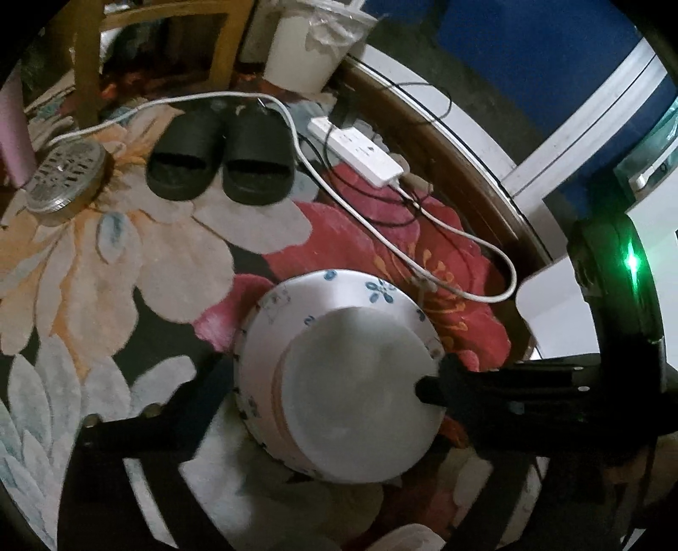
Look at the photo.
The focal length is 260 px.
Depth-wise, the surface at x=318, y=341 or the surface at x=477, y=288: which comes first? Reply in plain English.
The surface at x=318, y=341.
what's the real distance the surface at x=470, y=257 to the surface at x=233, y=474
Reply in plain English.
The distance is about 49.7 centimeters.
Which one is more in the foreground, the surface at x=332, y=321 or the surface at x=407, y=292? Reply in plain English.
The surface at x=332, y=321 is nearer.
